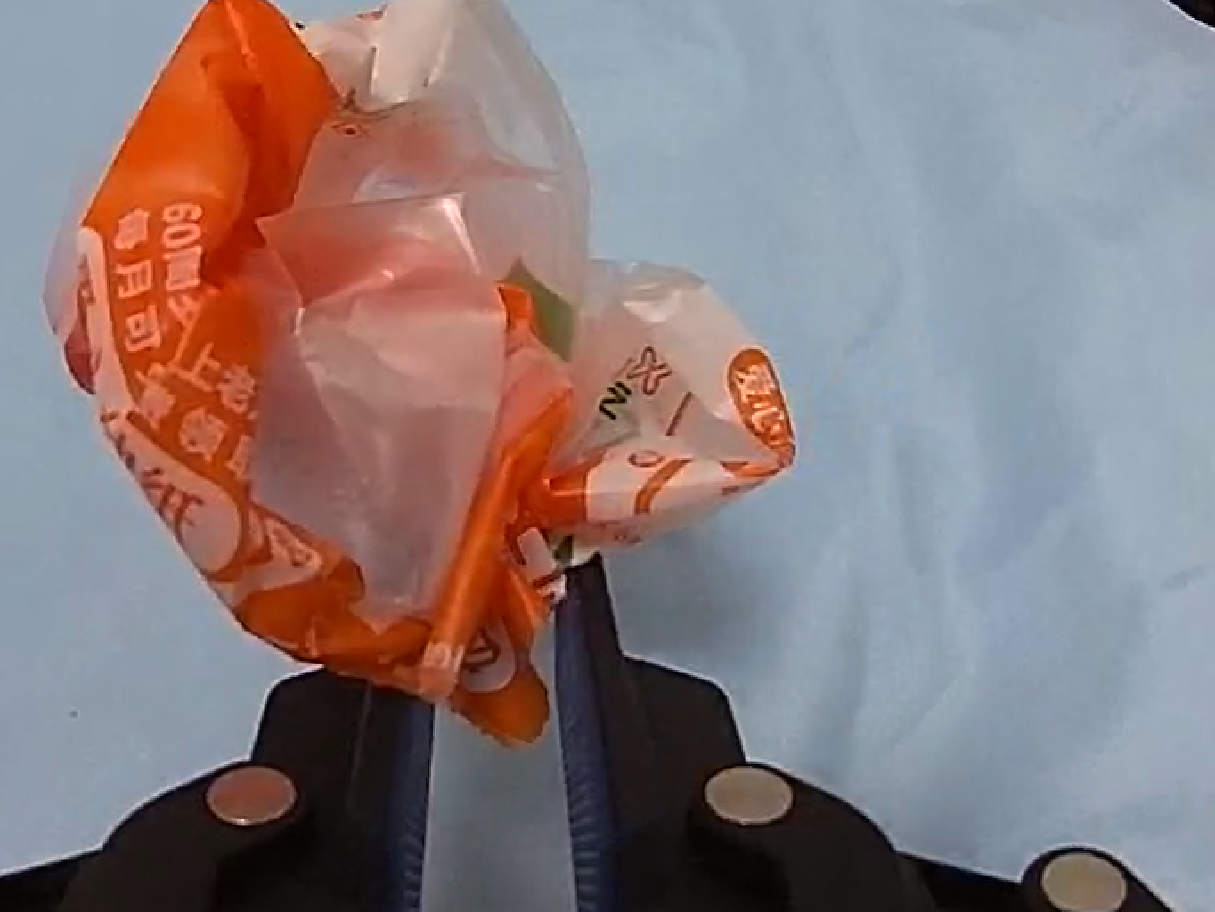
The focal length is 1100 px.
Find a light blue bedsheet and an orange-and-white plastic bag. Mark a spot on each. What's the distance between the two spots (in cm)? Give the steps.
Light blue bedsheet: at (1210, 522), depth: about 16.7 cm
Orange-and-white plastic bag: at (350, 337), depth: about 8.5 cm
Offset in the image plane: about 14.7 cm
Depth offset = 16.7 - 8.5 = 8.2 cm
Straight-line distance = sqrt(offset in the image plane^2 + depth offset^2) = sqrt(14.7^2 + 8.2^2) = 16.8 cm
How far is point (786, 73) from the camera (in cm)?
25.8
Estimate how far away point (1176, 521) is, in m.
0.169
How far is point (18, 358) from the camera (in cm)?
22.2
